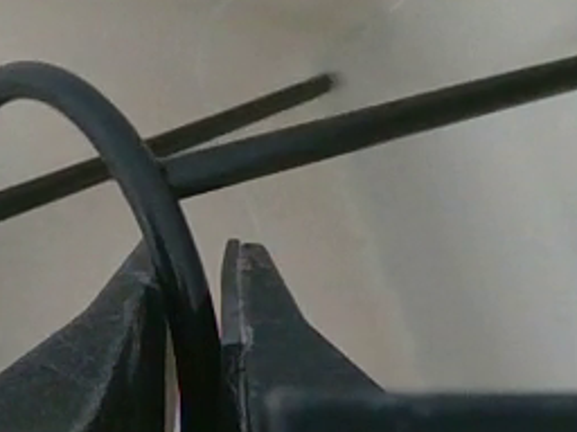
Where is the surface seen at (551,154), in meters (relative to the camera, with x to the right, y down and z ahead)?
(0.070, -0.017, 0.265)

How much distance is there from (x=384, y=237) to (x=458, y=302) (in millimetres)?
30

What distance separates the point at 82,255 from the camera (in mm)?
204

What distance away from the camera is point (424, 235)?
286 millimetres

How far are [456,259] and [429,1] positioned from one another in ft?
0.248

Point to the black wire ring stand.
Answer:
(490, 88)

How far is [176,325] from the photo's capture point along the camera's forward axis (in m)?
0.128

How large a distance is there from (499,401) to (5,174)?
0.173 m

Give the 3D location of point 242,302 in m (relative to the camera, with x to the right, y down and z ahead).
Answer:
(-0.006, 0.010, 0.117)

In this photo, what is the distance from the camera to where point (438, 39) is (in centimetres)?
28.4

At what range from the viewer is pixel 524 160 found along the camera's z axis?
0.269 metres

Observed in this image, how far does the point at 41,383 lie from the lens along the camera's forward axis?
0.298ft

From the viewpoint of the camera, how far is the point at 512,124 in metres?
0.271

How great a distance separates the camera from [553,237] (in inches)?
10.43
